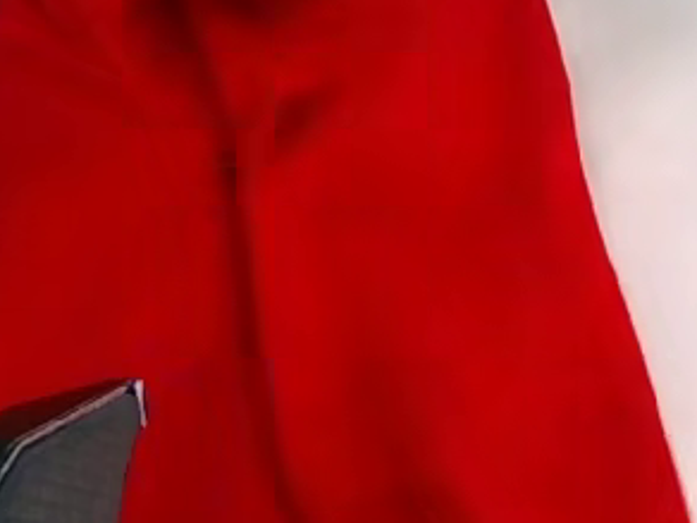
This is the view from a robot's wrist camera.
Tell me the distance from the viewpoint to the point at <552, 84>. (Unit: centimetres)

26 centimeters

What's the camera's distance to the point at <96, 502>, in centimetres?

9 centimeters

the point at <304, 309> or the point at <213, 63> nearer to camera

The point at <304, 309>

Depth to the point at <256, 225>, please. (Unit: centimetres)

22 centimeters

From the camera's viewpoint, is the point at <595, 177> closer in than the point at <359, 454>? Write 1 for yes and 0 for no.

0

I'd like to know the distance between the point at <552, 84> and the point at <359, 454>. (Unit: centimetres)

13 centimeters

